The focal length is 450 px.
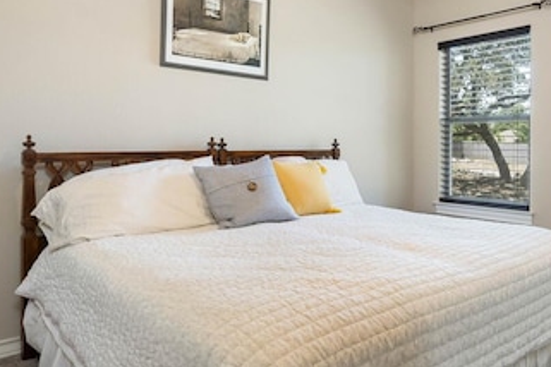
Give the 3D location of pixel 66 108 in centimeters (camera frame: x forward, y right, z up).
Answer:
(258, -105, 41)

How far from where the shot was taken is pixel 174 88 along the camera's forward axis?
2.88m

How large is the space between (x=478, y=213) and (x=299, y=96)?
1.77 meters

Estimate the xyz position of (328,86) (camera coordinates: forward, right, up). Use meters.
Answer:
(3.53, 0.44, 0.78)

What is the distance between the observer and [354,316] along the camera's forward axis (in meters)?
1.18

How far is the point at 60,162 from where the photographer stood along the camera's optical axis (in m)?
2.55

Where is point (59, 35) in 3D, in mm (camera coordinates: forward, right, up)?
(2528, -1085, 785)

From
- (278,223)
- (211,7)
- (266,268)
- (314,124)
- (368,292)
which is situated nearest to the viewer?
(368,292)

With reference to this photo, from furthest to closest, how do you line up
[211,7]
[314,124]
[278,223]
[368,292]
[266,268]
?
1. [314,124]
2. [211,7]
3. [278,223]
4. [266,268]
5. [368,292]

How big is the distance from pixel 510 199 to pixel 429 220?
1.53 metres

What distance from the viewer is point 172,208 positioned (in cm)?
234

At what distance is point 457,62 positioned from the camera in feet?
12.3

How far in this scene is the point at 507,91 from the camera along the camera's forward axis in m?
3.35

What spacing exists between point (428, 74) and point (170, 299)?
10.9 feet

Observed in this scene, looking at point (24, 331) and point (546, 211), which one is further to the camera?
point (546, 211)

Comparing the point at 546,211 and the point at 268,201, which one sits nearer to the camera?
the point at 268,201

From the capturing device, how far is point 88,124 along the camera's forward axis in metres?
2.64

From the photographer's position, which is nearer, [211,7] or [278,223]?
[278,223]

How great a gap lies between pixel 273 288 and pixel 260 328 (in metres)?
0.24

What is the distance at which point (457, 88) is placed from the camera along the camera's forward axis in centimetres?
376

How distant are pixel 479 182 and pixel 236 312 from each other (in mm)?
3101

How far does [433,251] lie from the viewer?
5.60 feet

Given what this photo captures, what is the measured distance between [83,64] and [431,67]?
278 cm
